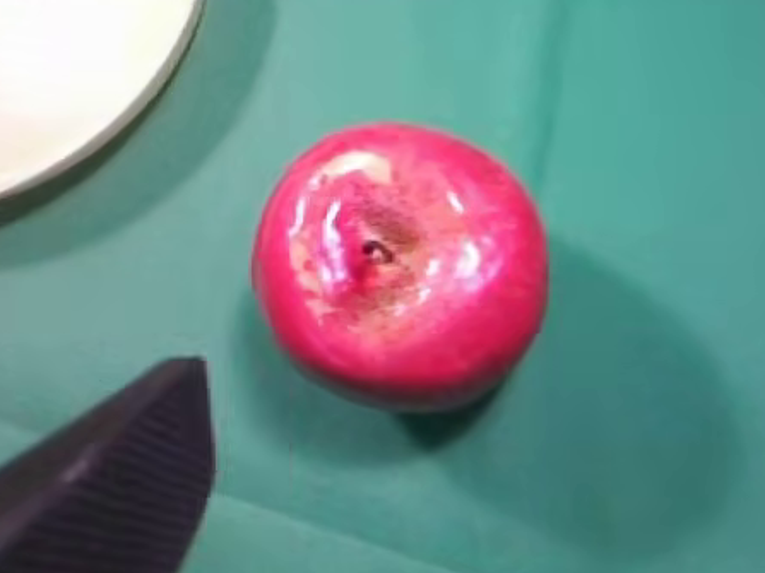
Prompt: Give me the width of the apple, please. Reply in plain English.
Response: Somewhere near 7.5 centimeters.

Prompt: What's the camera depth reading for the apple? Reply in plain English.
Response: 20.5 centimeters or so.

